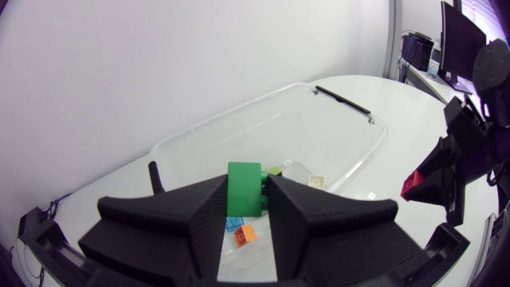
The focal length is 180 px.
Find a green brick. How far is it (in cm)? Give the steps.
Position in the image: (245, 185)
Endpoints: (246, 216), (248, 162)
Span in the image = sqrt((248 - 246)**2 + (216 - 162)**2) = 54 px
True span ~ 3.0 cm
Distance = focal length * true span / span in the image = 180 * 3.0 / 54 = 10.0 cm
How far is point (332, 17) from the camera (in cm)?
61.4
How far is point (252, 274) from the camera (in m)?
0.22
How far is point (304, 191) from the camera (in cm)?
6.6
